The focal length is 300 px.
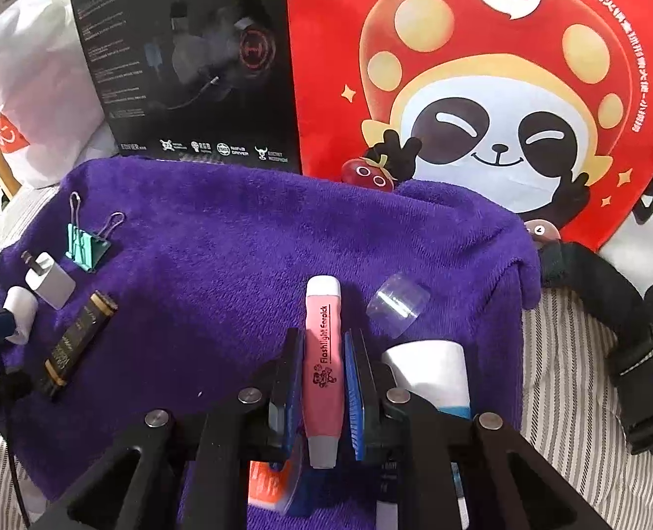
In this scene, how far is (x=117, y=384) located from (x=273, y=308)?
0.323 feet

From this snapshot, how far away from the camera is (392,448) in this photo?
0.065 metres

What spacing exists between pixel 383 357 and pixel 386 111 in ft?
0.379

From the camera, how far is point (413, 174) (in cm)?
15.6

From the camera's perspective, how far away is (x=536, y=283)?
13.1 cm

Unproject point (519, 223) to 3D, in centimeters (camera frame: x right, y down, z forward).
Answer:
(9.7, -2.0, 12.8)

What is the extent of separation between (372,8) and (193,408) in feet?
0.660

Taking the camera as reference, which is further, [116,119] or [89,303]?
[116,119]

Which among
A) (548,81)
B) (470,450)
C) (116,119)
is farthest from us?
(116,119)

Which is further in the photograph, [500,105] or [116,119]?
[116,119]

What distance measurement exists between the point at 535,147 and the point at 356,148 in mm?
99

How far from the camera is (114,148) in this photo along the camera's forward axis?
249 mm

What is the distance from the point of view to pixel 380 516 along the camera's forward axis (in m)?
0.077

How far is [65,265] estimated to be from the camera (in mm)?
167

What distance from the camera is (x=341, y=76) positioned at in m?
0.130

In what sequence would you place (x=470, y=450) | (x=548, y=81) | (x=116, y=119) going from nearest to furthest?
(x=470, y=450)
(x=548, y=81)
(x=116, y=119)

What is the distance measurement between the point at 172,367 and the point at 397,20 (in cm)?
19.6

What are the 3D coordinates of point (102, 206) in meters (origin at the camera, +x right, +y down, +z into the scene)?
(-0.182, -0.047, 0.193)

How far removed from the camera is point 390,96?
129mm

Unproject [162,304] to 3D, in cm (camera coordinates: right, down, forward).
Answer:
(-9.2, 2.3, 15.1)

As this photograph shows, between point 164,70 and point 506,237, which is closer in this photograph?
point 506,237

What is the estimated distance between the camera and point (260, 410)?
2.92 inches

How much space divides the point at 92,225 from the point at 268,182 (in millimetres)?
159
